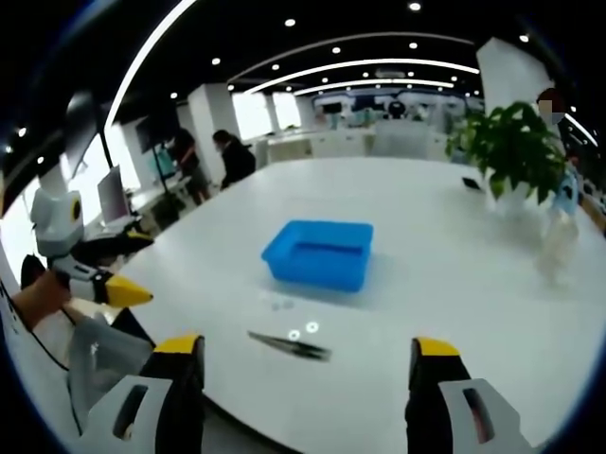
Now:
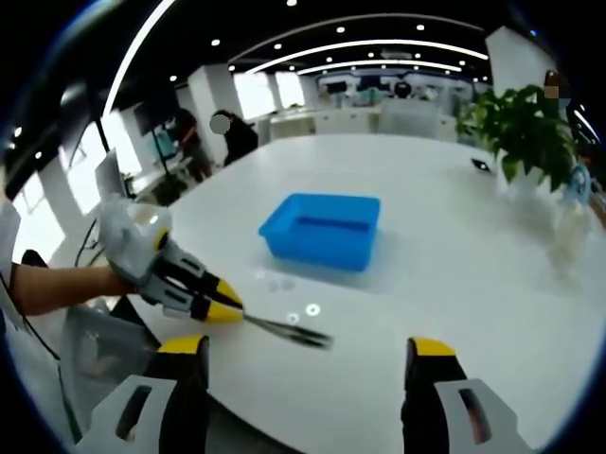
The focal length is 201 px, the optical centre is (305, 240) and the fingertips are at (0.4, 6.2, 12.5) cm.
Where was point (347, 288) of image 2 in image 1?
[343, 306]
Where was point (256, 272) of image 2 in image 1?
[259, 293]
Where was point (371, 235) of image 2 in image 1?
[365, 258]
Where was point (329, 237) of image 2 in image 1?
[326, 261]
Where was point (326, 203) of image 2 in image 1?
[323, 229]
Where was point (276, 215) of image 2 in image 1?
[276, 240]
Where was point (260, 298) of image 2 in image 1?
[263, 316]
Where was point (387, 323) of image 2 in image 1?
[383, 336]
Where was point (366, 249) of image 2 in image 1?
[361, 271]
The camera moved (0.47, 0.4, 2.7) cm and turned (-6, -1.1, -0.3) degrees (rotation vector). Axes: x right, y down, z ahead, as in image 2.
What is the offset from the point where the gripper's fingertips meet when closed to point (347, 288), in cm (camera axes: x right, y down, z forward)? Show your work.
Match in image 1: (343, 306)
Lens distortion: small
Corrected for the turn = (343, 306) rotated by (6, 1.1, 0.3) degrees = (346, 284)
Shift in y = 284 - 288 = -4 px, too small to triangulate
Depth by eye: about 25.9 cm
Right of the camera = (x - centre x) * depth / focal length = (347 - 305) * 25.9 / 201 = 5.4 cm
Down from the camera = (y - centre y) * depth / focal length = (288 - 240) * 25.9 / 201 = 6.2 cm
Offset = (right, down, depth) - fingertips = (5.4, 6.2, 25.9) - (0.4, 6.2, 12.5) = (5.0, 0.0, 13.4) cm
Between the fingers? no
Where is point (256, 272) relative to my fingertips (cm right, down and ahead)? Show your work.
Match in image 1: (259, 293)
Lens distortion: small
Corrected for the turn = (259, 293) rotated by (6, 1.1, 0.3) degrees = (264, 271)
Shift in x = 264 - 256 = 8 px, too small to triangulate
Depth by eye: about 31.0 cm
Right of the camera: about -7.9 cm
Down from the camera: about 5.1 cm
Offset = (right, down, depth) - fingertips = (-7.9, 5.1, 31.0) - (0.4, 6.2, 12.5) = (-8.3, -1.1, 18.5) cm
Between the fingers? no
